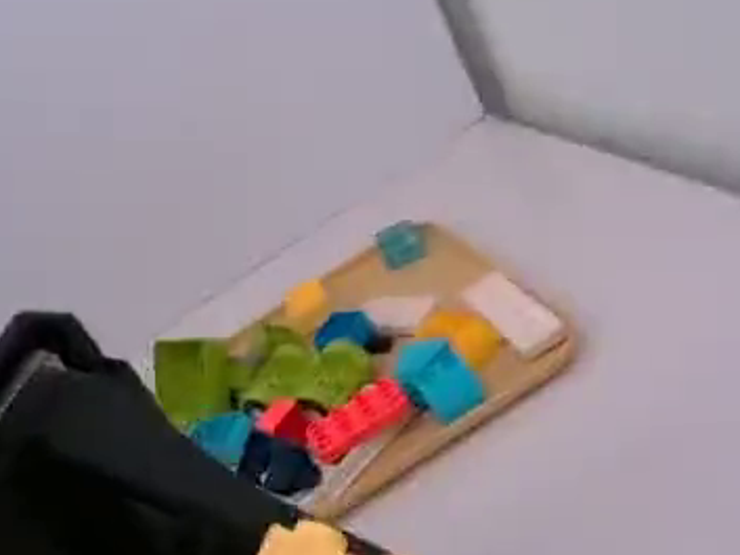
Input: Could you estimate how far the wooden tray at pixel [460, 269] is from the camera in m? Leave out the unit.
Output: 0.640
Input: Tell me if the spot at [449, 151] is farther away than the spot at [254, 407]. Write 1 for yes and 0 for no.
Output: 1
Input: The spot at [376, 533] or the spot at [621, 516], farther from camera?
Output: spot at [376, 533]
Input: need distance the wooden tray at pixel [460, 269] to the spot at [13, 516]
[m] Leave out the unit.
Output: 0.505
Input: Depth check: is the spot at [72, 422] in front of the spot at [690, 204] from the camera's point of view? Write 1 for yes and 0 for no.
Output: 1
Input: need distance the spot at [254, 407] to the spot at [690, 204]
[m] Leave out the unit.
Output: 0.333
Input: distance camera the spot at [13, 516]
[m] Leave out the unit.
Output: 0.157
